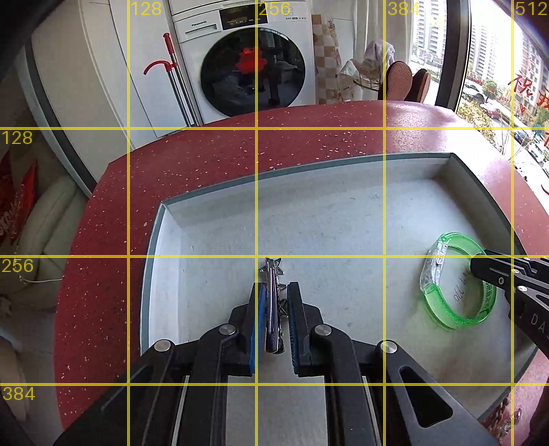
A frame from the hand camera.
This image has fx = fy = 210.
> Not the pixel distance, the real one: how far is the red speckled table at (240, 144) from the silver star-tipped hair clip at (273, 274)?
184 mm
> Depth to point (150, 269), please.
119 mm
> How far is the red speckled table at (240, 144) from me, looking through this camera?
247 mm
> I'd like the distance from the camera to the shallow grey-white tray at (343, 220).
159 mm
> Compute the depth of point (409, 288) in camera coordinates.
121 mm
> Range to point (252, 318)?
81 mm
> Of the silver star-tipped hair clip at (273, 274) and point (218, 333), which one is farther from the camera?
the silver star-tipped hair clip at (273, 274)
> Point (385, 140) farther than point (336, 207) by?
63 mm
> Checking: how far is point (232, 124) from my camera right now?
286 mm
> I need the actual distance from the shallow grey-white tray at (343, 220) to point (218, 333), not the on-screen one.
124 mm
